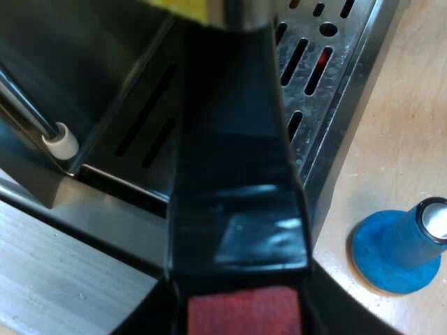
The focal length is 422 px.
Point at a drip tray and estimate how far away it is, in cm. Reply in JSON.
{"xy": [328, 63], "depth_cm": 25.7}
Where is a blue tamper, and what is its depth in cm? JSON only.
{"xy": [398, 244], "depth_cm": 22.6}
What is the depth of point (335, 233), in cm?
27.3
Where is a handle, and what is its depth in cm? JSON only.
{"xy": [237, 174], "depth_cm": 8.5}
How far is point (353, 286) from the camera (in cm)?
26.0
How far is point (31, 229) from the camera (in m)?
0.226
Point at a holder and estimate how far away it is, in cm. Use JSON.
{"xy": [244, 10], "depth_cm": 10.4}
